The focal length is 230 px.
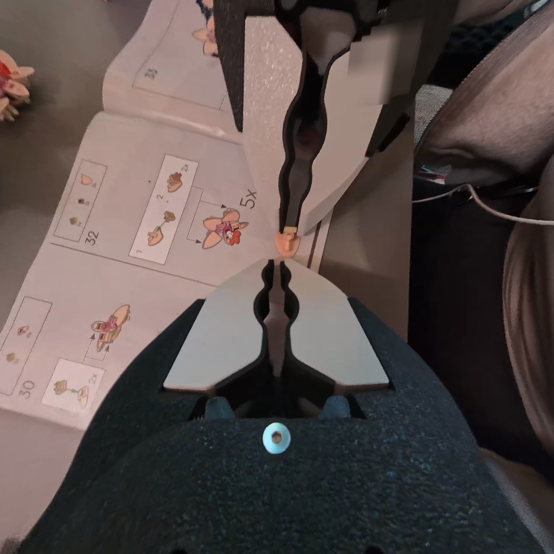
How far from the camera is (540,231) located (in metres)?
0.17

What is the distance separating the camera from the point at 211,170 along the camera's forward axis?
161 mm

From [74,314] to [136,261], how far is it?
49mm

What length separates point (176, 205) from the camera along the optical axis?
0.16 m

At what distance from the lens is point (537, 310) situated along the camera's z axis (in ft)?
0.54

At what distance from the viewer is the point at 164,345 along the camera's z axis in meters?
0.08

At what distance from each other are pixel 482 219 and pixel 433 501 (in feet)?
0.87

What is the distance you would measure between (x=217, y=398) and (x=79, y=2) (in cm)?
31.0

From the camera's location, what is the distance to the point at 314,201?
0.13 meters

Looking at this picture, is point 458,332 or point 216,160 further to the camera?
point 458,332

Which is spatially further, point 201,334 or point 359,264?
point 359,264

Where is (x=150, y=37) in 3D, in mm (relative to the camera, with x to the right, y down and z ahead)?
(-97, -183, 178)

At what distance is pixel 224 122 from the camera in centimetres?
16.7

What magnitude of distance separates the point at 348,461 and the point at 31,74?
298 millimetres

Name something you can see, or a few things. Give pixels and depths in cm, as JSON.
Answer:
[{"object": "grey sleeve", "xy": [494, 99], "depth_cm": 17.8}, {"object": "open instruction booklet", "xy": [125, 270], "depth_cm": 14.9}]

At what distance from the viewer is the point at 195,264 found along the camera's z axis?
0.15m

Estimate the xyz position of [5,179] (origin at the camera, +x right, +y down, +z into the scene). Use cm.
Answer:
(-18.5, -6.6, 15.8)

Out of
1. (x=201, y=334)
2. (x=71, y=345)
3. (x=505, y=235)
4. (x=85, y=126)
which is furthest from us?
(x=505, y=235)
